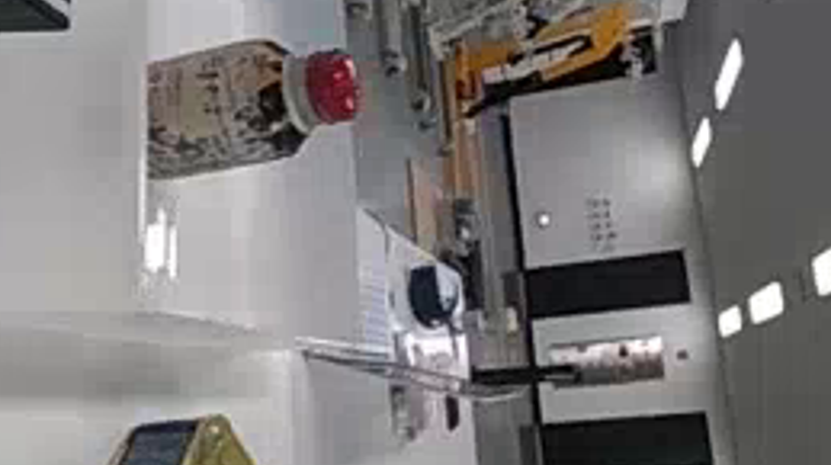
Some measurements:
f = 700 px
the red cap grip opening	1 inch
